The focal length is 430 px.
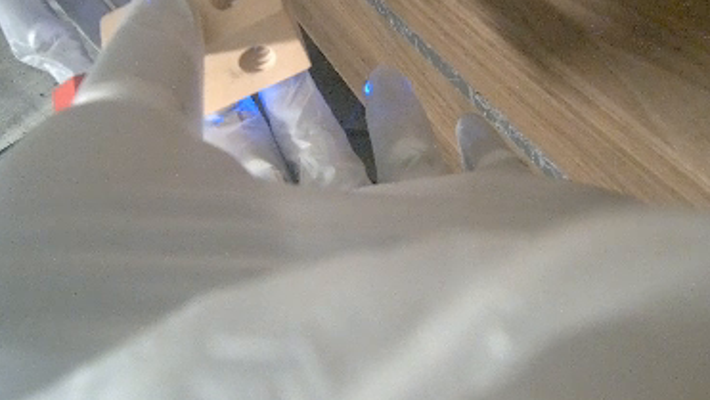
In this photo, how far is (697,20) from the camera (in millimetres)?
131

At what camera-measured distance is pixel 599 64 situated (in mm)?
176

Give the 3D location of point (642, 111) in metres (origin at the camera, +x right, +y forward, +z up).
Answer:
(0.113, 0.171, 0.032)

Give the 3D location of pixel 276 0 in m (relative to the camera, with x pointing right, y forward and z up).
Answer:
(-0.025, 0.130, 0.058)

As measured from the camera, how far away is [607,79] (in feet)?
0.58

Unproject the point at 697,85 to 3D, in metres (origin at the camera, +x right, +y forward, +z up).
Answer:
(0.114, 0.144, 0.036)

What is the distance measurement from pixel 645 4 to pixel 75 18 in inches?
8.96

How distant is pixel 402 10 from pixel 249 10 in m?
0.21

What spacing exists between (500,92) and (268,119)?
16.1cm

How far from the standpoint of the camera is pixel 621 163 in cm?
20.1

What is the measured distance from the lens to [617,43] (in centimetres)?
16.1

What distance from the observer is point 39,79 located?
76.7 cm

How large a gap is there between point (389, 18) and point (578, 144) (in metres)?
0.19

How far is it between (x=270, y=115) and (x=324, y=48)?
1.752 feet

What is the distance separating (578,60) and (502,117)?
8.8cm

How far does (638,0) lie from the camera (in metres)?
0.14

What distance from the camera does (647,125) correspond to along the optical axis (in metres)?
0.17

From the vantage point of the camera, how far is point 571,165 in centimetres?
23.7
